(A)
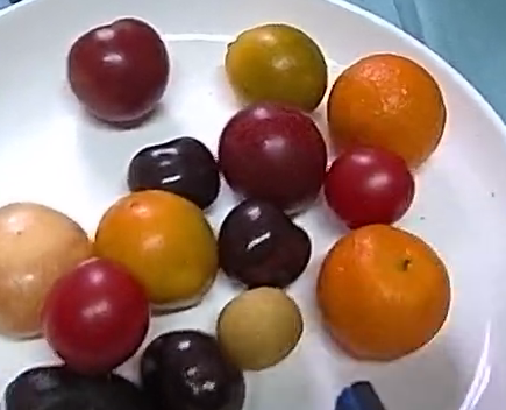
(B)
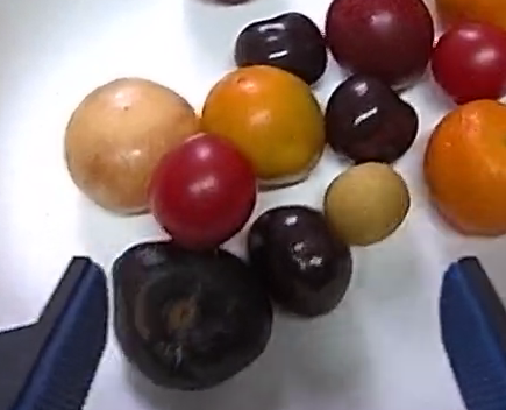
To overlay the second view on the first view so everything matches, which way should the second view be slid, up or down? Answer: down
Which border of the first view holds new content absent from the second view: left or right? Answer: right
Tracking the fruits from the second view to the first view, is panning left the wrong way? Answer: no
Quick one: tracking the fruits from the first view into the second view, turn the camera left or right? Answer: right
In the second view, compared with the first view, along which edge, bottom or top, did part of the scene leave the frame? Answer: top
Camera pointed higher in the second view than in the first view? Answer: no
